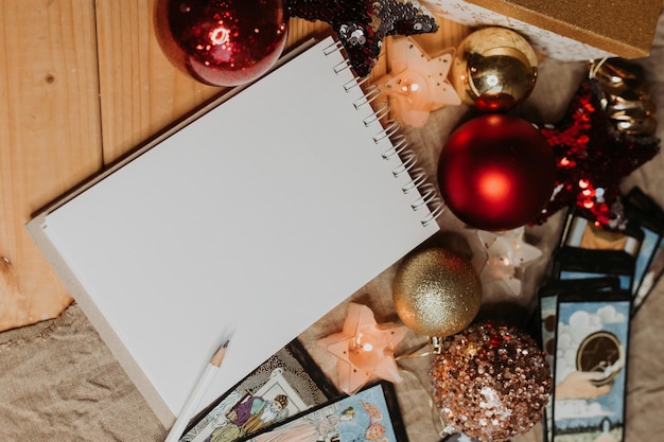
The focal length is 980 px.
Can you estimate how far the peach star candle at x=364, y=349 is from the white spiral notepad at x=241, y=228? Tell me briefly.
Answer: The distance is about 107 mm.
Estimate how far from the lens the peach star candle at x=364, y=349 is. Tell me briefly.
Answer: Maybe 600 mm.
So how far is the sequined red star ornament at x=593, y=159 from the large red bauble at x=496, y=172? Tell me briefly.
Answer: About 81 mm.
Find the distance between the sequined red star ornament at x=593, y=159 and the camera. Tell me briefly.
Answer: The camera is 618 mm from the sequined red star ornament at x=593, y=159.
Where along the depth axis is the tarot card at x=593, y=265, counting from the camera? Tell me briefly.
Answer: 647 mm from the camera.
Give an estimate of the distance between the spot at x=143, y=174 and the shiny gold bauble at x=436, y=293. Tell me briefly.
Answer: I'd say 185 mm.
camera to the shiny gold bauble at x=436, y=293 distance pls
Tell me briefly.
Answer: I'd say 582 mm.
